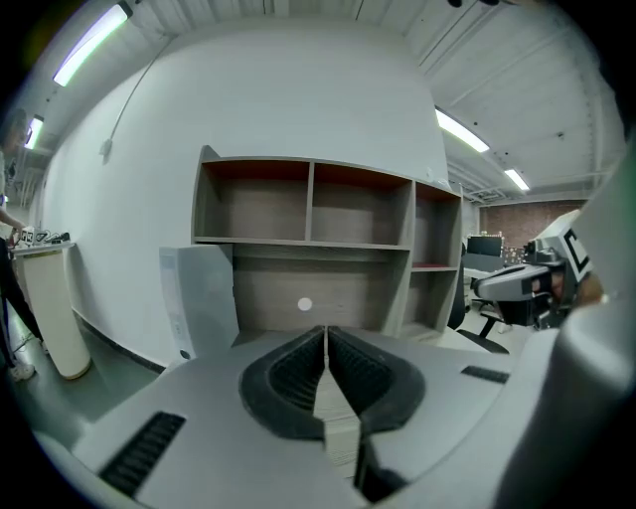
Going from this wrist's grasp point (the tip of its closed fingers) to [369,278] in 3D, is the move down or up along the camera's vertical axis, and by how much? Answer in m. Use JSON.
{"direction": "down", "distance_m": 0.042}

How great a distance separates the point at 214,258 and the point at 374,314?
59.6 cm

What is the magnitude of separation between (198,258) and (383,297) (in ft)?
1.997

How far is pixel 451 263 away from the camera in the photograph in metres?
0.485

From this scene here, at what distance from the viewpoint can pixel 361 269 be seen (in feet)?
1.773

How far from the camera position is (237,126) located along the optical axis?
43.0 cm

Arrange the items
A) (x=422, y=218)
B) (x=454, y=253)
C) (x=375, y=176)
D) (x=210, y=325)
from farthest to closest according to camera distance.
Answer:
(x=422, y=218) > (x=454, y=253) > (x=375, y=176) > (x=210, y=325)

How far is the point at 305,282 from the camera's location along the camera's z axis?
0.520 m

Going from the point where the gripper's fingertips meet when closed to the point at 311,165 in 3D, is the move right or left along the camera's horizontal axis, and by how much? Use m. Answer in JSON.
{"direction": "left", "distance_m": 0.030}

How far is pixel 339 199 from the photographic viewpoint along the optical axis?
19.88 inches

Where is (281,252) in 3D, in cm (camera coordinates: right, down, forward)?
(-12.6, -0.6, 48.3)

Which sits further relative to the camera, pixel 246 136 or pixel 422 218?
pixel 422 218

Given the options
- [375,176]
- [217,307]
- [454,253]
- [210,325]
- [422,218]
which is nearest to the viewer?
[210,325]

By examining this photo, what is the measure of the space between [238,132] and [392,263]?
754 millimetres

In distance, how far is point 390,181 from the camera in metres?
0.426

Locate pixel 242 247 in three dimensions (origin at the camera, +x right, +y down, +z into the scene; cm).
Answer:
(-25.5, -2.2, 46.3)

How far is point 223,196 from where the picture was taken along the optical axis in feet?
1.465

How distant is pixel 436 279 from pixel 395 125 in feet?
2.293

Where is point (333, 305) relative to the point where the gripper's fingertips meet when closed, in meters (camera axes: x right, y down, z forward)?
(0.042, 0.142, 0.435)

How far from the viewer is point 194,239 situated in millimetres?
330

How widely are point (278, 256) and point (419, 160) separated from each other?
2.345ft

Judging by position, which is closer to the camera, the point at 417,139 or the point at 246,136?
the point at 246,136

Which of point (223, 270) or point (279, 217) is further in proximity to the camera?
point (279, 217)

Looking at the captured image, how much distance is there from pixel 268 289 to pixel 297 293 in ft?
0.338

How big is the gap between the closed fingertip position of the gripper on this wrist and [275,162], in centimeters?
40.0

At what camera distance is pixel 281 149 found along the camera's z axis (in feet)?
1.514

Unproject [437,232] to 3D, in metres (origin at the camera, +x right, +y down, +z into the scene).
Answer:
(0.516, -0.095, 0.557)
